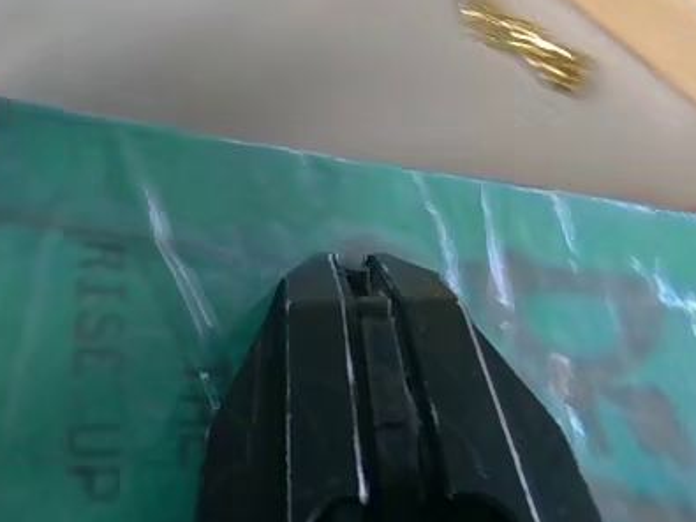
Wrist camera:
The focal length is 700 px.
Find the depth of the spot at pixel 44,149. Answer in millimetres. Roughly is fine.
93 mm
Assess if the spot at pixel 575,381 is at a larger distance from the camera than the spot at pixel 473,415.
yes
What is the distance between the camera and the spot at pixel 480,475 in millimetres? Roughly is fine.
62 mm
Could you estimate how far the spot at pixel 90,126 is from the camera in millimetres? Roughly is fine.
99 mm
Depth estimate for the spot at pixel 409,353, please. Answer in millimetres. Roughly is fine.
73 mm
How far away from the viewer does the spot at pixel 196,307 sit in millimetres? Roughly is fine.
95 mm
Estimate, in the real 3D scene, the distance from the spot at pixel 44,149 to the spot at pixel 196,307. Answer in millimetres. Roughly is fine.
31 mm
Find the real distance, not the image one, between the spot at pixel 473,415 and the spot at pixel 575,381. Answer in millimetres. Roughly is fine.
54 mm
